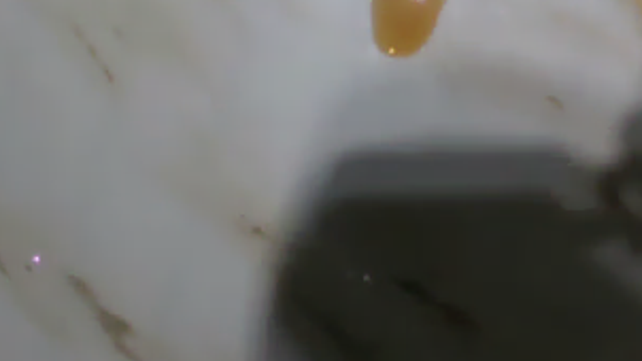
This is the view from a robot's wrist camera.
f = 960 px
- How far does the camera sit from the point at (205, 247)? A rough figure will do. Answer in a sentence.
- The point at (205, 247) is at a depth of 17 in.
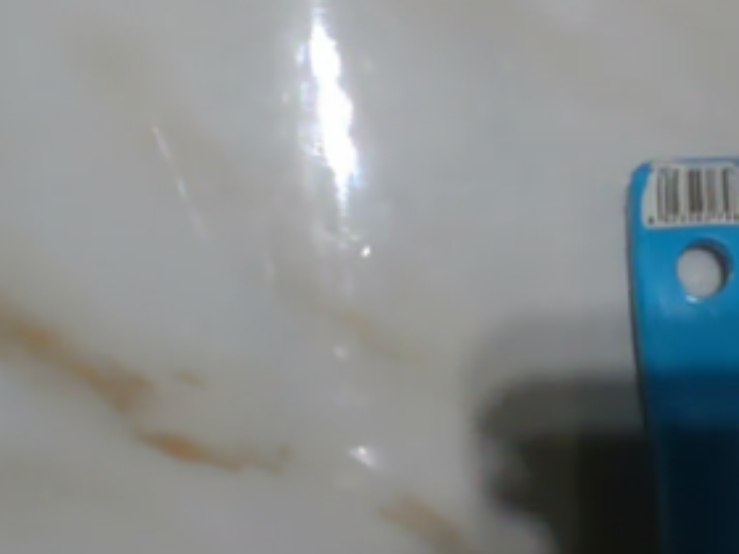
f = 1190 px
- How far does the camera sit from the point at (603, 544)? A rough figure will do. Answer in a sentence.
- The point at (603, 544) is at a depth of 9 in.
